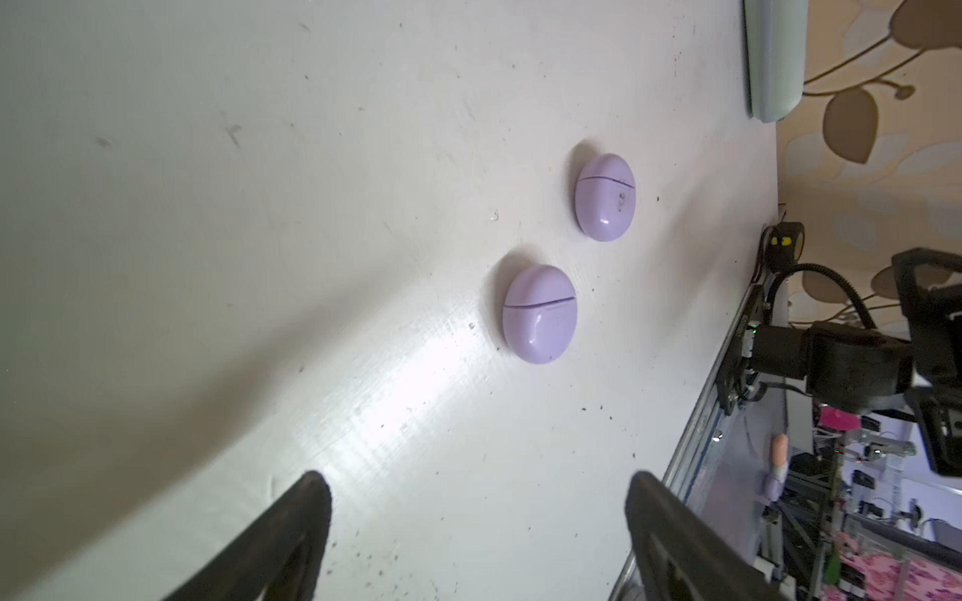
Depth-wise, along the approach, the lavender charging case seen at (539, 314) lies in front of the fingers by 83 mm.
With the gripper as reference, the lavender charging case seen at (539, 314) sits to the right.
